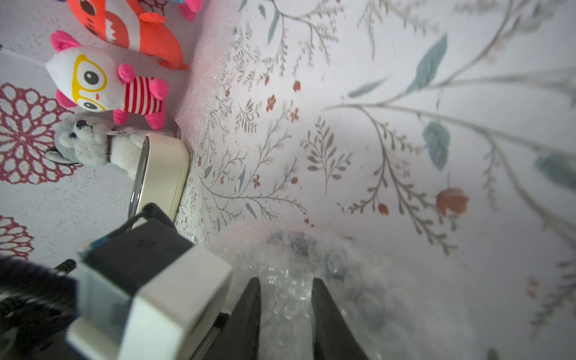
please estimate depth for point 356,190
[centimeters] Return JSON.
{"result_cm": 12.8}
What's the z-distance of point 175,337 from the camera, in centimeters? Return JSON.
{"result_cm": 6.1}
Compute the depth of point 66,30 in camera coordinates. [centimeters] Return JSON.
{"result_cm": 40.0}
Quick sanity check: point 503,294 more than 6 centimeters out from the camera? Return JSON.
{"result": true}
